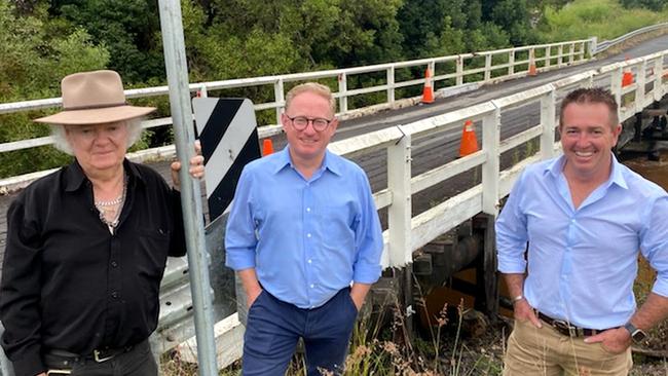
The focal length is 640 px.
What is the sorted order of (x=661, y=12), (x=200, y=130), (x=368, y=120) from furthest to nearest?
1. (x=661, y=12)
2. (x=368, y=120)
3. (x=200, y=130)

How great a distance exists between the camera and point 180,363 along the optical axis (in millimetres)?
3455

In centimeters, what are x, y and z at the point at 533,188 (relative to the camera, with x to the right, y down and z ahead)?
(87, 0, 278)

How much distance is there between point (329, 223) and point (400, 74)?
23.9 metres

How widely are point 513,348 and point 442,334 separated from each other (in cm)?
373

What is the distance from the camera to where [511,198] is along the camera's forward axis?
2938 mm

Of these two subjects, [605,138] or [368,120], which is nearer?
[605,138]

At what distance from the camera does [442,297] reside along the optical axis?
805 centimetres

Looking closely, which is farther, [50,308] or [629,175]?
[629,175]

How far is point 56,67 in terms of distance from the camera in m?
13.5

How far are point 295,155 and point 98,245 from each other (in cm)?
93

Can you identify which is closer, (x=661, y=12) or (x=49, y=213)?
(x=49, y=213)

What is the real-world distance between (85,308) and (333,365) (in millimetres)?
1221

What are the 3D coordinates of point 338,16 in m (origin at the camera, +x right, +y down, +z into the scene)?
(0.16, -5.81, 21.58)

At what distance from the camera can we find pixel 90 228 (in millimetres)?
2164

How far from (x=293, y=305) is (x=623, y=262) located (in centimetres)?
140

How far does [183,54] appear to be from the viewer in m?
1.81

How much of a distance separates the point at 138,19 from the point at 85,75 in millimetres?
18166

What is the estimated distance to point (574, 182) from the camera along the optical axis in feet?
8.79

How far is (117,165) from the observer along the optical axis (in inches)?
88.0

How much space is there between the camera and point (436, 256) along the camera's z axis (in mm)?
6098

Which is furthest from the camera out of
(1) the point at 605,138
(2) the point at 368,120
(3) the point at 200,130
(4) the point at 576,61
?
(4) the point at 576,61

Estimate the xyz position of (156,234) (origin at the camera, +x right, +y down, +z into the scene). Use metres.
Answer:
(-0.65, 0.17, 2.32)
